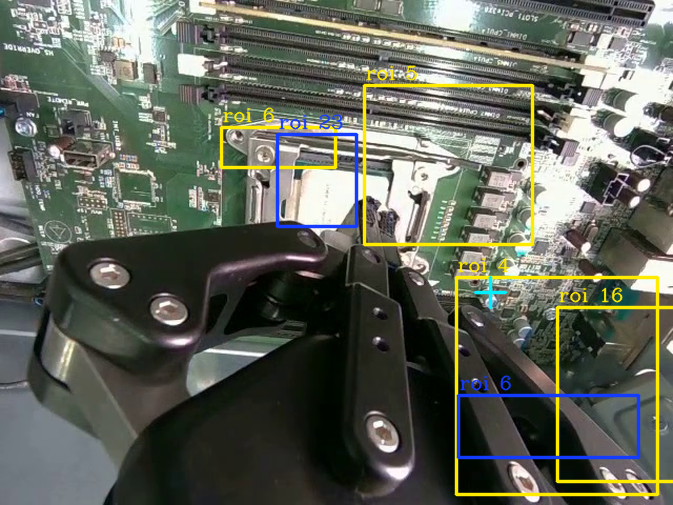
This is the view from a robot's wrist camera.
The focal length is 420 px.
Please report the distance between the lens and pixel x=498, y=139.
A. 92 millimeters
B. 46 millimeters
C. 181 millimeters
C. 181 millimeters

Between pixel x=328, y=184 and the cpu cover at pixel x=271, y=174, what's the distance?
25 millimeters.

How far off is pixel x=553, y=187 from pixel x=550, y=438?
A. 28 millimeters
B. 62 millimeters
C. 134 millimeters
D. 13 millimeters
C. 134 millimeters

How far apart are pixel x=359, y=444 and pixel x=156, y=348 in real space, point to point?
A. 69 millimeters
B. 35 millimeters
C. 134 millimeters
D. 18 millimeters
B. 35 millimeters

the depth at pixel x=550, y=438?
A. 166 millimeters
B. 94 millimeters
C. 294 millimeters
B. 94 millimeters

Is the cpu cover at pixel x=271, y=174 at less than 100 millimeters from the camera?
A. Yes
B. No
B. No

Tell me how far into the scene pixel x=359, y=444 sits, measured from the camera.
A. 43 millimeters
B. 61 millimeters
B. 61 millimeters

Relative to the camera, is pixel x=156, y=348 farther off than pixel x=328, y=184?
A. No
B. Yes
A. No

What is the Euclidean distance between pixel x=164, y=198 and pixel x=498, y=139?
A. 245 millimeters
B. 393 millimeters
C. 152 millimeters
C. 152 millimeters

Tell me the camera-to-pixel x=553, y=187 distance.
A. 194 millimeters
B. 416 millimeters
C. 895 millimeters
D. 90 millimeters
A. 194 millimeters

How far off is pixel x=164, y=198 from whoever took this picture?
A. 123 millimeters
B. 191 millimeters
B. 191 millimeters

